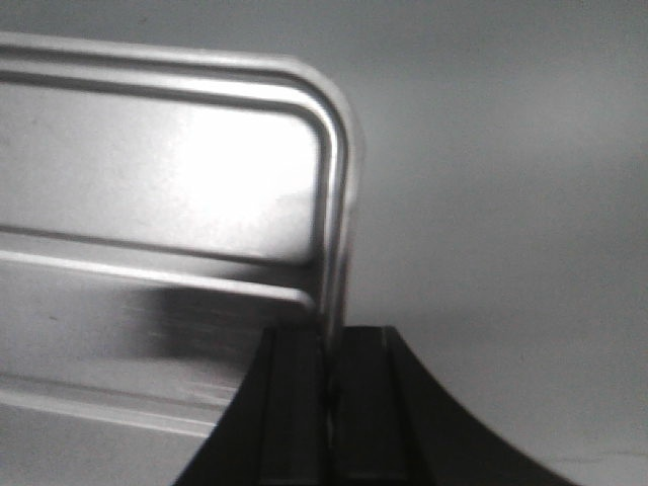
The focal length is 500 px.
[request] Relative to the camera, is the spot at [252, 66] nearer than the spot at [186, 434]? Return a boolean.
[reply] true
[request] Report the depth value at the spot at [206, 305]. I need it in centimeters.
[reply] 12.7 centimeters
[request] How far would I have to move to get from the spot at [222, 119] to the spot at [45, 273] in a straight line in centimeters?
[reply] 6.2 centimeters
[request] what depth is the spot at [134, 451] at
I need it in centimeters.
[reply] 14.5 centimeters
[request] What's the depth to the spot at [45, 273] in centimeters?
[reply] 13.1 centimeters
